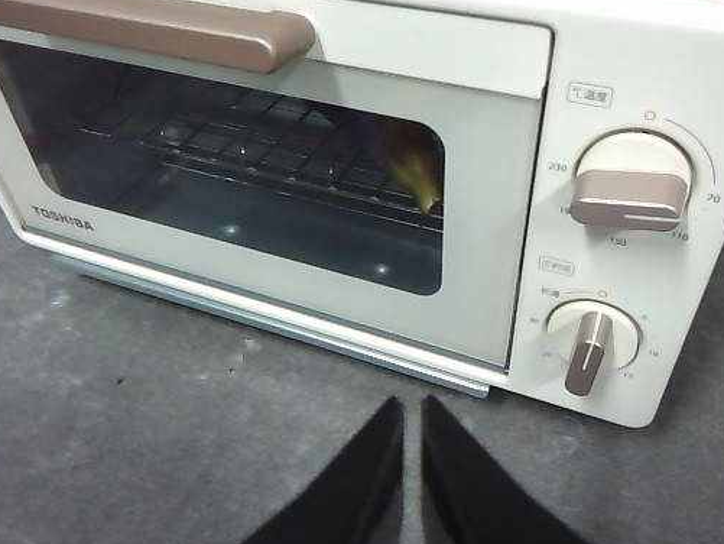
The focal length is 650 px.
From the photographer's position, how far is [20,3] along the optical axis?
23.5 cm

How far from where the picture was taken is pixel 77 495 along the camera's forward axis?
30.4cm

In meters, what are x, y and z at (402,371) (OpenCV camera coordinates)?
(0.020, 0.049, 0.325)

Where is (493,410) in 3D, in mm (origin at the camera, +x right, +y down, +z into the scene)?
(66, 69, 325)

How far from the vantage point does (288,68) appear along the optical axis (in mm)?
236

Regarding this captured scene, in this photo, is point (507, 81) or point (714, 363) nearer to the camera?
point (507, 81)

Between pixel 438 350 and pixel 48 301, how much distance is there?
238 millimetres

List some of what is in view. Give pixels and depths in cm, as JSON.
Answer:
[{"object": "knobs", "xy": [629, 191], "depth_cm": 19.4}]

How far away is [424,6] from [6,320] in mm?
311

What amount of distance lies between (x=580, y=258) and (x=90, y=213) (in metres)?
0.258

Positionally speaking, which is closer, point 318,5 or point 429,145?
point 318,5

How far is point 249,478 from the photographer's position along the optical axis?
30.5 centimetres

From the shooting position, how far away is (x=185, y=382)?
1.143 ft

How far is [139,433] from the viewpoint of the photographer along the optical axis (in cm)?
32.7

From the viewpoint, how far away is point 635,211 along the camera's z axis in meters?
0.192

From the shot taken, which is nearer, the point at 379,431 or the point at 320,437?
the point at 379,431

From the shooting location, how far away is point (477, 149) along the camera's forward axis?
226 millimetres

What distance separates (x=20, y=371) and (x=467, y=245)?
25.2 centimetres
